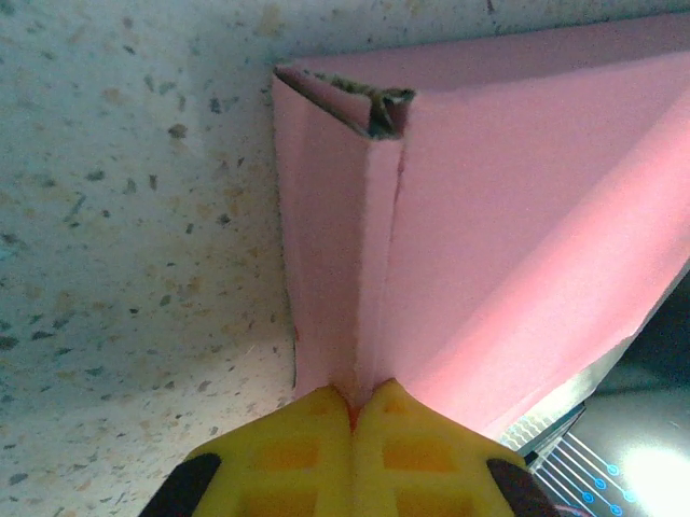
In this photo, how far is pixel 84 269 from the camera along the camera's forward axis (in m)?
0.063

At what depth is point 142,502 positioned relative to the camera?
0.102m

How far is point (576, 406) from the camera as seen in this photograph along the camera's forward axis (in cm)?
65.5

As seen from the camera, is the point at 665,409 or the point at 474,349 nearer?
the point at 474,349

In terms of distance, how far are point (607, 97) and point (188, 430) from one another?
109 millimetres

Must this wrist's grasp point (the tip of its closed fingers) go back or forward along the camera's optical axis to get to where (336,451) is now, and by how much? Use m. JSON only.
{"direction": "back", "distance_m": 0.029}

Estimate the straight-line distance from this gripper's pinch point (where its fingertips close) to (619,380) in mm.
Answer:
792

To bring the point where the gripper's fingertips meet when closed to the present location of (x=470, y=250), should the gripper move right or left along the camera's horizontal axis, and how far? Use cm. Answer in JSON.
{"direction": "right", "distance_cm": 2.0}

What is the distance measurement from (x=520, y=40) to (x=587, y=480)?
0.890m

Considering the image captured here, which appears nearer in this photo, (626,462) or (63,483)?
(63,483)

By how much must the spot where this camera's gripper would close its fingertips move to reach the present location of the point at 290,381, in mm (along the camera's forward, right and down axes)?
(20, -16, -1)

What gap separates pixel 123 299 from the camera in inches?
2.73

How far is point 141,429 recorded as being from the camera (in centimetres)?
8.8

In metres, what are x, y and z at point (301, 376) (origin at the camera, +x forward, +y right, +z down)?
(0.108, -0.011, 0.030)

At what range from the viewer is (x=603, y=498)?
727 mm

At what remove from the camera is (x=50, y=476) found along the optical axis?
80 millimetres

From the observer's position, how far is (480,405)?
0.138 m

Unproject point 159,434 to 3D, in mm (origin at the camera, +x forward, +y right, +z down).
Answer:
(93, -41, 39)

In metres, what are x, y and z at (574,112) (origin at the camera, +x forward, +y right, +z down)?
(0.065, 0.036, -0.023)

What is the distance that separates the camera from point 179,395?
9.0 centimetres

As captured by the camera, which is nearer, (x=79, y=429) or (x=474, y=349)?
(x=79, y=429)

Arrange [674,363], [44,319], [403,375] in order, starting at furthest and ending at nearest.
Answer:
[674,363]
[403,375]
[44,319]

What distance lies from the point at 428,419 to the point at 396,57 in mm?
61

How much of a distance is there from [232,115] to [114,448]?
7.2 cm

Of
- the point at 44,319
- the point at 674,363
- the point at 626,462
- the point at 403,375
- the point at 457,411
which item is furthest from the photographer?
the point at 626,462

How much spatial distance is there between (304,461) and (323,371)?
25 mm

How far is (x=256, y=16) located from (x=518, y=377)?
13.2cm
